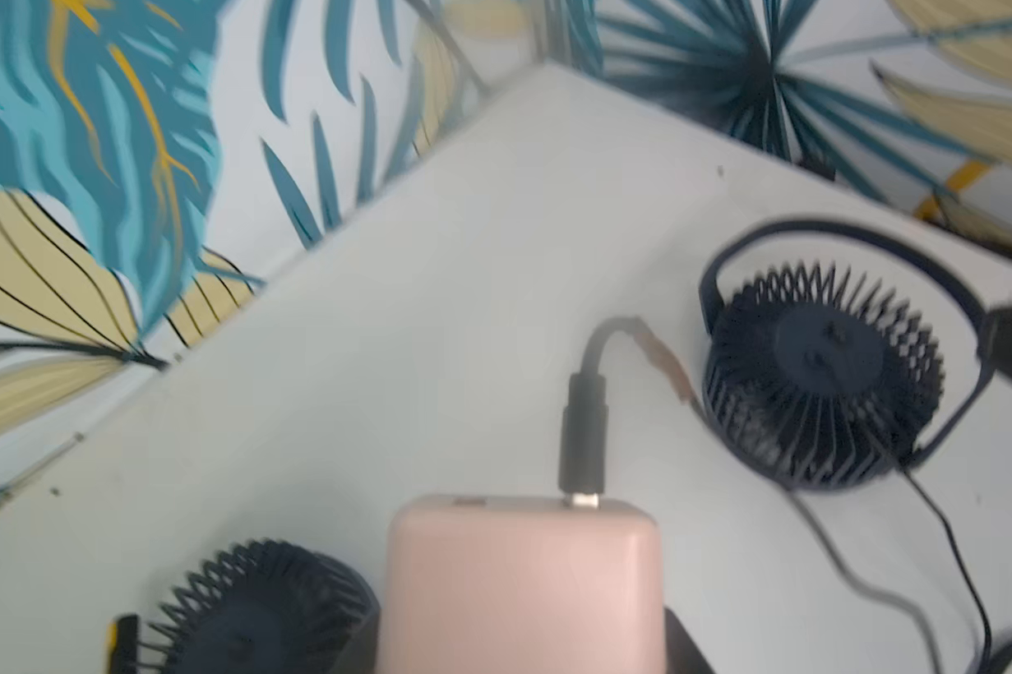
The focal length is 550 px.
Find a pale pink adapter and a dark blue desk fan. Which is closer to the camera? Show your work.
Pale pink adapter: at (519, 588), depth ≈ 7.6 cm
Dark blue desk fan: at (820, 374), depth ≈ 32.7 cm
Comparison: 7.6 < 32.7
Answer: pale pink adapter
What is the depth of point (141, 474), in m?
0.438
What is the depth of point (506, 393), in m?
0.426
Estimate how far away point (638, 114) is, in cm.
57.1
